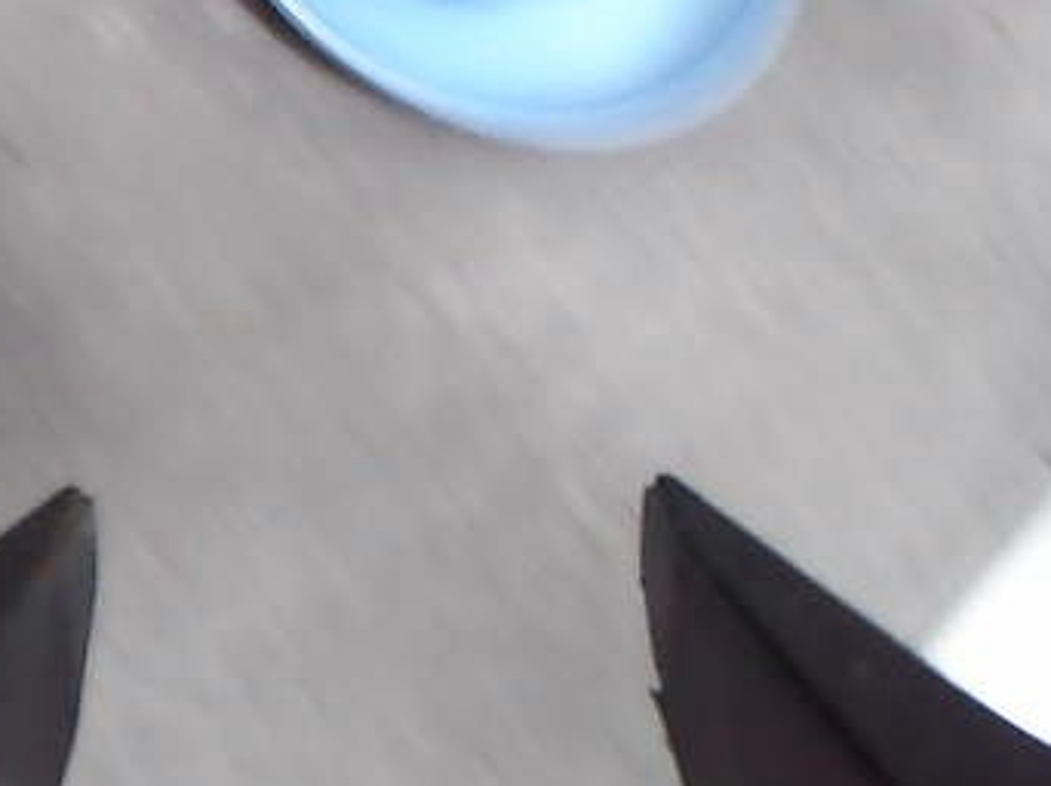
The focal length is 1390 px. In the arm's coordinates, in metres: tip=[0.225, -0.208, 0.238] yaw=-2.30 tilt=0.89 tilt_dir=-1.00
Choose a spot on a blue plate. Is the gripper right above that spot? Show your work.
Blue plate: pixel (628, 56)
Spot straight below the gripper: (71, 769)
Gap right in the picture ≈ 0.149 m
Gap up in the picture ≈ 0.206 m
Picture right, in the arm's axes = (cos(yaw), sin(yaw)) = (cos(-2.30), sin(-2.30)) = (-0.666, -0.746)
Picture up, in the arm's axes = (-sin(yaw), cos(yaw)) = (0.746, -0.666)
Move = gap right × picture right + gap up × picture up = 0.149 × (-0.666, -0.746) + 0.206 × (0.746, -0.666) = (0.054, -0.248) m
Target = tip + move = (0.225, -0.208) + (0.054, -0.248) = (0.279, -0.456) m
Length of the move = √(0.054² + (-0.248)²) = 0.254 m
Lined up (within 0.02 m)? 0.254 ≥ 0.02, so no
